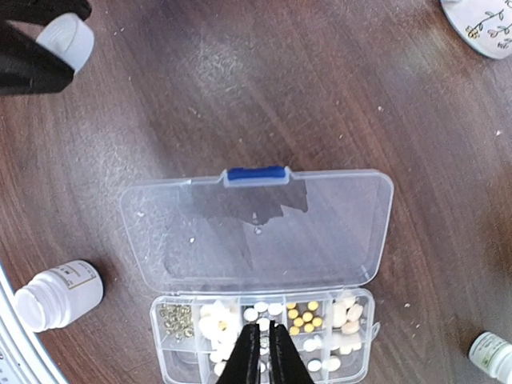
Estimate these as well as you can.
Input: Between the tiny pale pill at (354, 312) and the stray pill at (250, 314), which would min() with key set to pixel x return, the tiny pale pill at (354, 312) or the stray pill at (250, 314)?
Output: the stray pill
Input: If a crop mistakenly cut the white bottle at (62, 292) out of the photo, which half was kept, right or left?
Output: right
Input: Would a leftward swipe starting at the white bottle at (62, 292), as seen by the camera, head toward the tiny pale pill at (354, 312)?
Output: no
